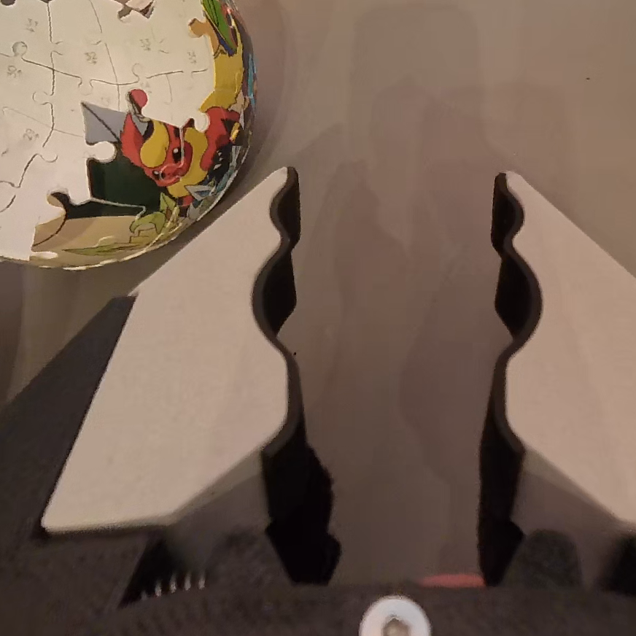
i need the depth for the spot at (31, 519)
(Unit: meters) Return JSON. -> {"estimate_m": 0.070}
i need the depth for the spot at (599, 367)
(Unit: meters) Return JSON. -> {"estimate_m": 0.078}
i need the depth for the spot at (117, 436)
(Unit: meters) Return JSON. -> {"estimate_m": 0.077}
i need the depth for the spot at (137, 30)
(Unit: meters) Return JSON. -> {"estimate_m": 0.241}
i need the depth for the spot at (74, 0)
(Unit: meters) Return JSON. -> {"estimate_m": 0.242}
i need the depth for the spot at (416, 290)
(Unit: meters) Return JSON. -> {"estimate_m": 0.181}
